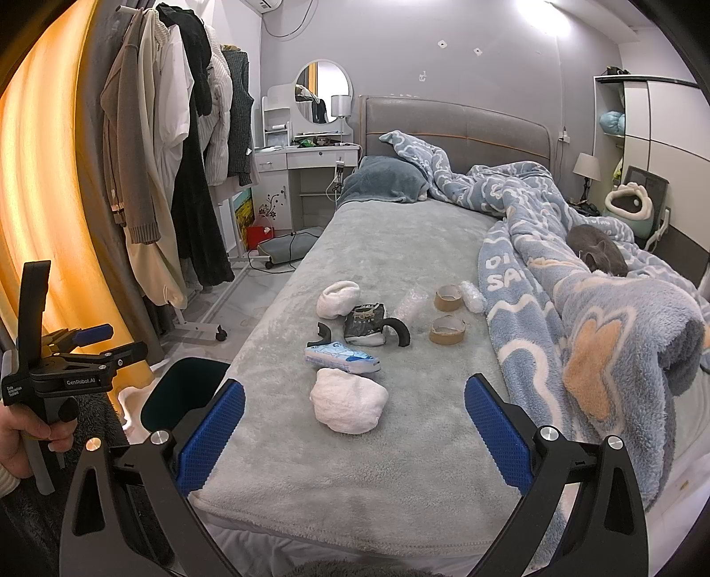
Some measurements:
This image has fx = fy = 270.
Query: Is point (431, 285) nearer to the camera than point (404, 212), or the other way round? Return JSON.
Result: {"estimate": "point (431, 285)"}
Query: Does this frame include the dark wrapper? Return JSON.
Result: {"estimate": true}
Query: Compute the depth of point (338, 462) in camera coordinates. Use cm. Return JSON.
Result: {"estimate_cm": 21.2}
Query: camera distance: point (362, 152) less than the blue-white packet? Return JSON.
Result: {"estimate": false}
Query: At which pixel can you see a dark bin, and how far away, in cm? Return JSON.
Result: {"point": [187, 395], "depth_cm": 54.9}
